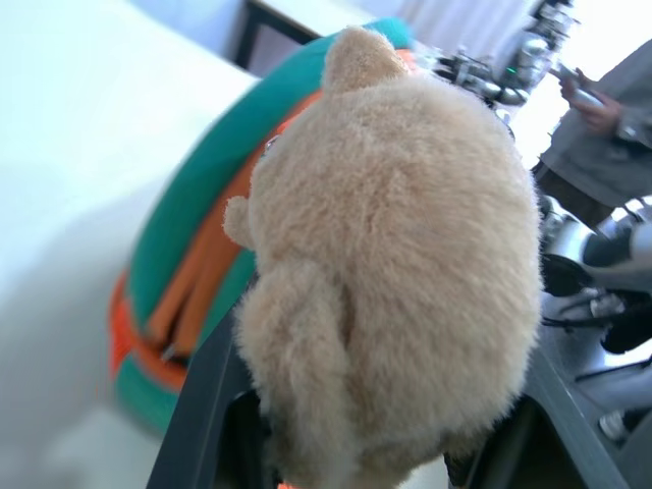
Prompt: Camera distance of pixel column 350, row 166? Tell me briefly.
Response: About 62 millimetres from the camera.

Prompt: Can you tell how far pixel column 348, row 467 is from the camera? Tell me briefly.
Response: I'd estimate 61 millimetres.

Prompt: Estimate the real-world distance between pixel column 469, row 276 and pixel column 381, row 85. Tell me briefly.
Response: Somewhere around 37 millimetres.

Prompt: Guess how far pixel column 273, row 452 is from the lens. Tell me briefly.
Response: I'd estimate 61 millimetres.

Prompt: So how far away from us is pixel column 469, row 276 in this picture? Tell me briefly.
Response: I'd estimate 55 millimetres.

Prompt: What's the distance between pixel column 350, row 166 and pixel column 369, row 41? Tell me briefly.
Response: ~27 millimetres

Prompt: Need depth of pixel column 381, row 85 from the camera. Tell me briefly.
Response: It's 71 millimetres away.

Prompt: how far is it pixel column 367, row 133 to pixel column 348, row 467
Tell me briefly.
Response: ~52 millimetres

